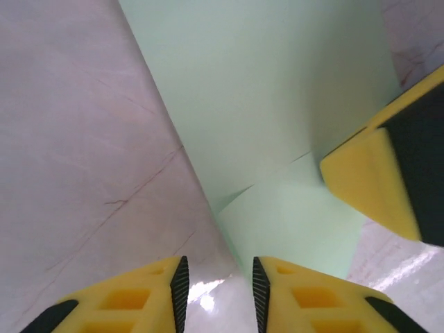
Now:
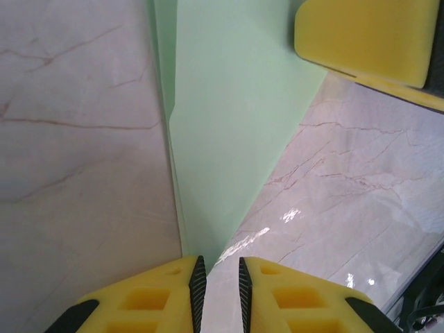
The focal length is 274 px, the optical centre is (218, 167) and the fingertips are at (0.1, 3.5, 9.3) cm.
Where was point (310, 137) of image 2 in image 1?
[371, 233]
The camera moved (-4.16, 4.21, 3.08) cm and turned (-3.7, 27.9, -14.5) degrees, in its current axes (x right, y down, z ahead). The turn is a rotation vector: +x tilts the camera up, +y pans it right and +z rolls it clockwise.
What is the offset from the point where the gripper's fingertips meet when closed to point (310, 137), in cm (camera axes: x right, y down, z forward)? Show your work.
Match in image 1: (371, 233)
Lens distortion: small
Corrected for the turn = (371, 233) rotated by (3.7, -27.9, 14.5) degrees = (208, 224)
Shift in x = 208 - 310 = -102 px
Pixels from centre = 208 - 218 = -10 px
Depth = (focal length * move right - pixels from centre * move ahead) / shift = (274 * (-4.16) - (-10) * 3.08) / (-102) = (-1139.84 - (-30.8)) / (-102) = -1109.04 / (-102) = 10.9 cm
Right of the camera = (x - centre x) * depth / focal length = (310 - 218) * 10.9 / 274 = 3.7 cm
Down from the camera = (y - centre y) * depth / focal length = (137 - 167) * 10.9 / 274 = -1.2 cm
Offset = (right, down, depth) - fingertips = (3.7, -1.2, 10.9) - (0.1, 3.5, 9.3) = (3.6, -4.7, 1.6) cm
Between the fingers? no
